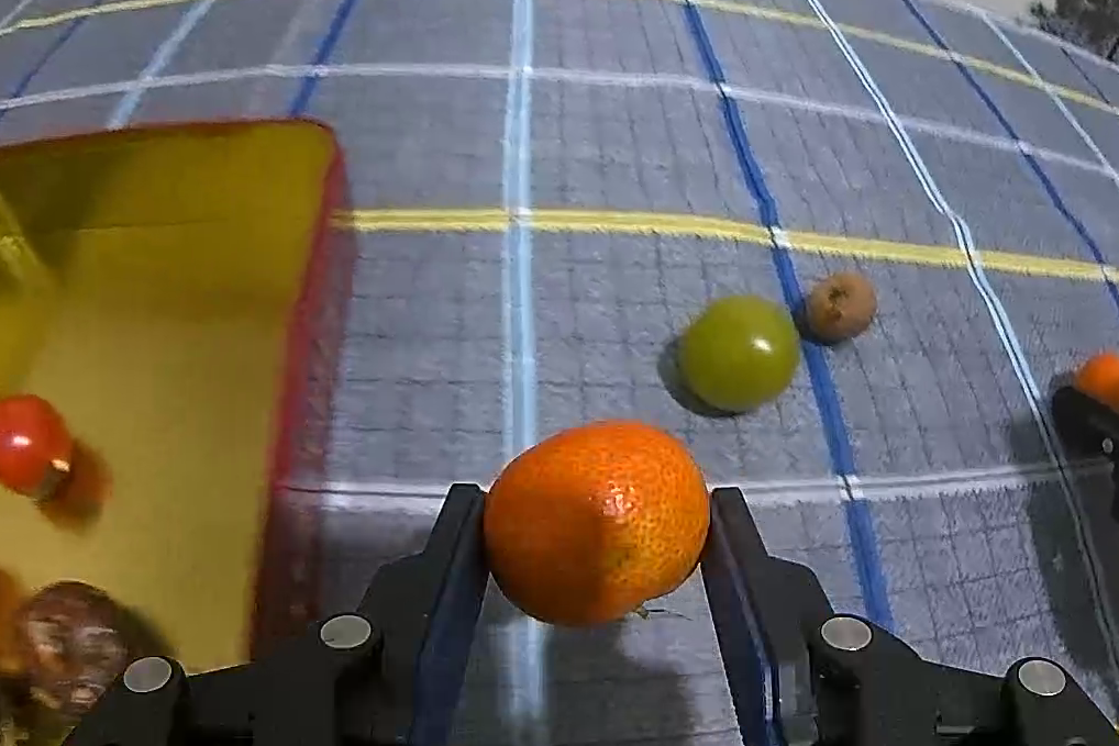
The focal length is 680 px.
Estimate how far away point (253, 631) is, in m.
0.110
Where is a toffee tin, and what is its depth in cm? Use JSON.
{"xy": [41, 266], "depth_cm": 20.9}
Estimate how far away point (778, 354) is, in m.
0.193
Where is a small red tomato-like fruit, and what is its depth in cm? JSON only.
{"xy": [26, 442], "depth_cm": 14.5}
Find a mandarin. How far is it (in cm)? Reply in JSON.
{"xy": [598, 537], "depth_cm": 9.6}
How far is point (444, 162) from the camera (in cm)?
27.0
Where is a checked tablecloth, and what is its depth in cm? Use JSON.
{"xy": [546, 134], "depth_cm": 28.9}
